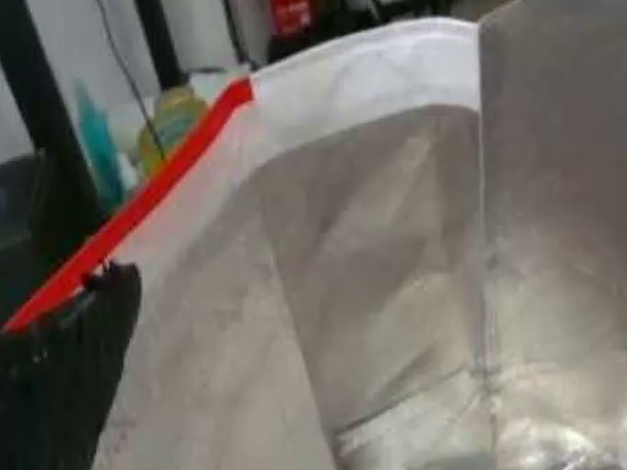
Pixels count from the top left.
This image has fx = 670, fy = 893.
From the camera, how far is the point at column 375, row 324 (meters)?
around 0.371 m
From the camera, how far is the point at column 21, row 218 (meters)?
around 0.685 m
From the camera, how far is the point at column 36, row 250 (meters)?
around 0.679 m
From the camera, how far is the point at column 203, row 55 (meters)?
around 2.050 m
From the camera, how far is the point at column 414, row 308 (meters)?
around 0.374 m
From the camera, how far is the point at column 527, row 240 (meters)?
around 0.357 m
